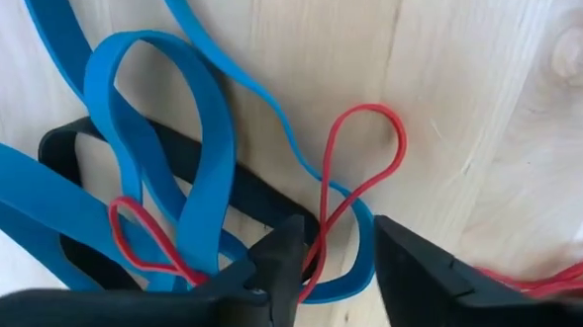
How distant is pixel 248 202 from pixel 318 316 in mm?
74

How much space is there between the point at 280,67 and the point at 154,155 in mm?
51

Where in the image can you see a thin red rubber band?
(350, 184)

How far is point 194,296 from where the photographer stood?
0.113ft

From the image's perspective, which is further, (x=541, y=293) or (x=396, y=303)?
(x=541, y=293)

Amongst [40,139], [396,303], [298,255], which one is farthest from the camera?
[40,139]

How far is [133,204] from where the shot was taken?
105 millimetres

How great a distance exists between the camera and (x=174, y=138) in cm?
11.7

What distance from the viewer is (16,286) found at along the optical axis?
15.4 cm

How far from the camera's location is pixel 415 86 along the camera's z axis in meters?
0.11

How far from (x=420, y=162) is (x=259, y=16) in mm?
77

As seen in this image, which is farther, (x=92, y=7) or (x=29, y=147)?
(x=29, y=147)

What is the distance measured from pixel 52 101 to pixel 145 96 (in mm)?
34

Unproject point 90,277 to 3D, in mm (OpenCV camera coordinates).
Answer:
(-79, 45, 127)

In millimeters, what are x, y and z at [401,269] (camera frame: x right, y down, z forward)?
(26, 25, 75)

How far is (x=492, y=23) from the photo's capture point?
0.10 m

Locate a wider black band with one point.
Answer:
[100,160]

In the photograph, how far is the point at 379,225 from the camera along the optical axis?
0.304ft

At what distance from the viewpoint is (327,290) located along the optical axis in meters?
0.13
